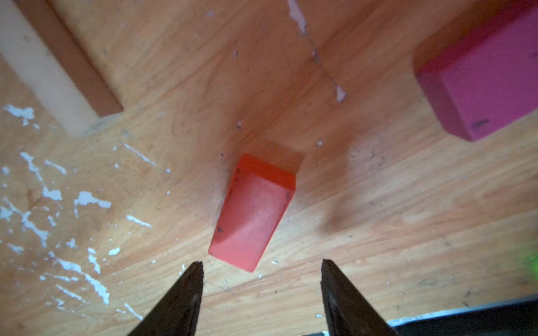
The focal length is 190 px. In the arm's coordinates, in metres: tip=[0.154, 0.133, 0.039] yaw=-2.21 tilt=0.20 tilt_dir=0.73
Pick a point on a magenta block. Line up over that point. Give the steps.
Magenta block: pixel (479, 83)
Spot straight below the gripper: (268, 252)
Offset right in the picture ≈ 0.067 m
Offset up in the picture ≈ 0.082 m
Picture right, in the arm's axes = (cos(yaw), sin(yaw)) = (cos(-2.21), sin(-2.21)) = (-0.597, -0.803)
Picture up, in the arm's axes = (-sin(yaw), cos(yaw)) = (0.803, -0.597)
Move = offset right * picture right + offset up * picture up = 0.067 * (-0.597, -0.803) + 0.082 * (0.803, -0.597) = (0.026, -0.103) m
New position = tip + move = (0.154, 0.133) + (0.026, -0.103) = (0.180, 0.030) m
Distance to move = sqrt(0.026^2 + (-0.103)^2) = 0.106 m
Lined up before moving (within 0.02 m)? 0.106 >= 0.02, so no
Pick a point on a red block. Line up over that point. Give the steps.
Red block: pixel (262, 186)
Spot straight below the gripper: (268, 252)
Offset right in the picture ≈ -0.003 m
Offset up in the picture ≈ 0.040 m
Picture right, in the arm's axes = (cos(yaw), sin(yaw)) = (cos(-2.21), sin(-2.21)) = (-0.597, -0.803)
Picture up, in the arm's axes = (-sin(yaw), cos(yaw)) = (0.803, -0.597)
Move = offset right * picture right + offset up * picture up = -0.003 * (-0.597, -0.803) + 0.040 * (0.803, -0.597) = (0.034, -0.021) m
New position = tip + move = (0.154, 0.133) + (0.034, -0.021) = (0.188, 0.112) m
Distance to move = sqrt(0.034^2 + (-0.021)^2) = 0.040 m
Lined up before moving (within 0.02 m)? 0.040 >= 0.02, so no
